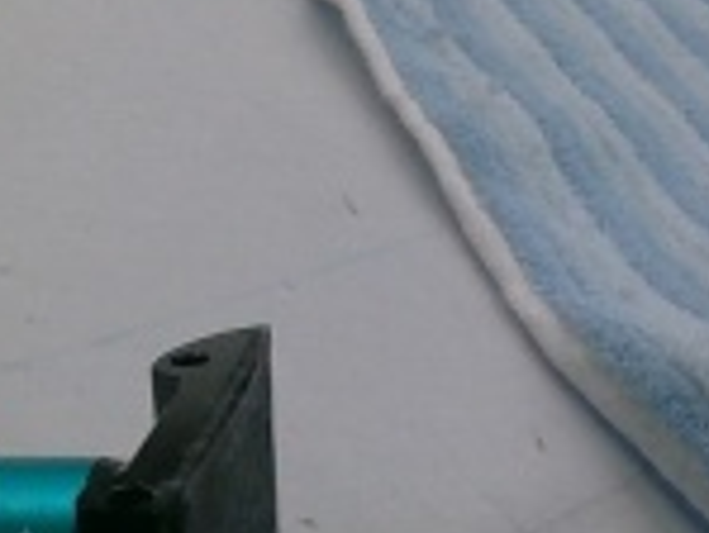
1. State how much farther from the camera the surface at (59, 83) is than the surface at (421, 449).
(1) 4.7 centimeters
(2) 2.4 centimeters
1
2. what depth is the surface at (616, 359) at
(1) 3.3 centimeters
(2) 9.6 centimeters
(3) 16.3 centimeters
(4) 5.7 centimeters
3
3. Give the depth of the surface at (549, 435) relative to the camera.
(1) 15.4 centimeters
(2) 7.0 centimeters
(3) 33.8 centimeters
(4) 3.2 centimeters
1
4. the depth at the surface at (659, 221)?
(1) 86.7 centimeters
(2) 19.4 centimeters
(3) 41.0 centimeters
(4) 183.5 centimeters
2
